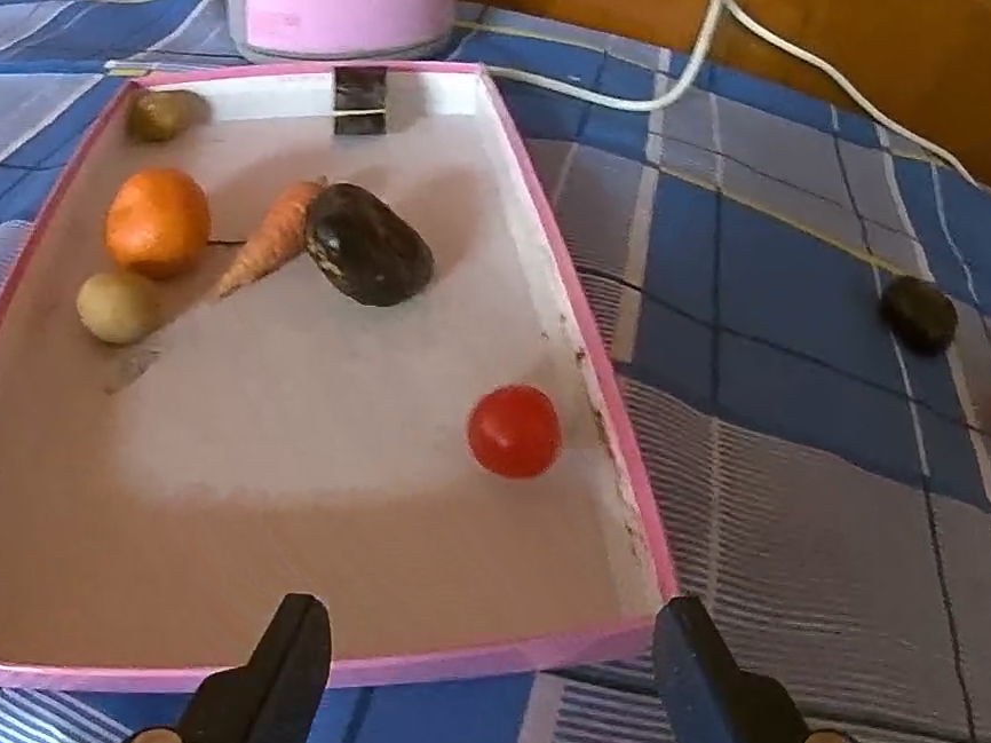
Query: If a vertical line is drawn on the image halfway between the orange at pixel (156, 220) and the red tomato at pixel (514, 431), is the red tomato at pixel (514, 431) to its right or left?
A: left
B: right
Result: B
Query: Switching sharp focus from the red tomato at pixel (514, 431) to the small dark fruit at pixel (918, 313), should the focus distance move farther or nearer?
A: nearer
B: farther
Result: B
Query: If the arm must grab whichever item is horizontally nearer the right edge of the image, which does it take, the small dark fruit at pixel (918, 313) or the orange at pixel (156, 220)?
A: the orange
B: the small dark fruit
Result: B
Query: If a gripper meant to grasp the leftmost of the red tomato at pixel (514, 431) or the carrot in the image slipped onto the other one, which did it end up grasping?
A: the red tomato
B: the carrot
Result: A
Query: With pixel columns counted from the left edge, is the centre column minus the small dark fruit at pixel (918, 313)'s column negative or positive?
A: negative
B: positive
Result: A
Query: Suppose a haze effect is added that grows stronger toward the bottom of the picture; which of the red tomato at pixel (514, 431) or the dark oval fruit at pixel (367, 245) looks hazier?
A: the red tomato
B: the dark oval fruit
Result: A
